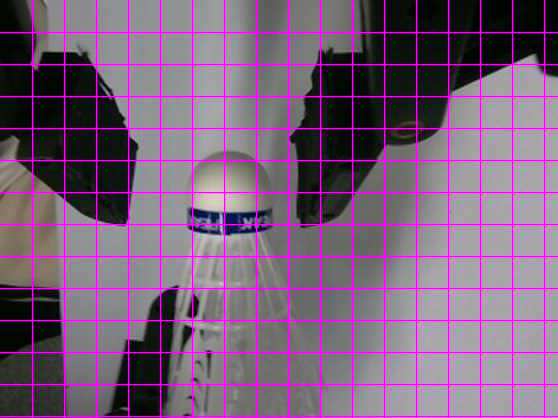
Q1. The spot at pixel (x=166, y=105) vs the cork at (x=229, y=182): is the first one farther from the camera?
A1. Yes

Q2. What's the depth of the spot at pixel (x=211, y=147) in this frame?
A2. 19.5 cm

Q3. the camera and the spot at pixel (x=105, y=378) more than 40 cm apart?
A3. No

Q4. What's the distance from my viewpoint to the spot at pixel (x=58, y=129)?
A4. 6.9 cm

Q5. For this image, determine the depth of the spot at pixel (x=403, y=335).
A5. 23.6 cm

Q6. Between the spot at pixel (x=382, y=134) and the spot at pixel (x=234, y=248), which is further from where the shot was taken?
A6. The spot at pixel (x=234, y=248)

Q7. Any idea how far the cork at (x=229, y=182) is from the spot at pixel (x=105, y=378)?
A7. 20.6 cm

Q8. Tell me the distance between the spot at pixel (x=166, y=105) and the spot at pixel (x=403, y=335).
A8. 19.2 cm

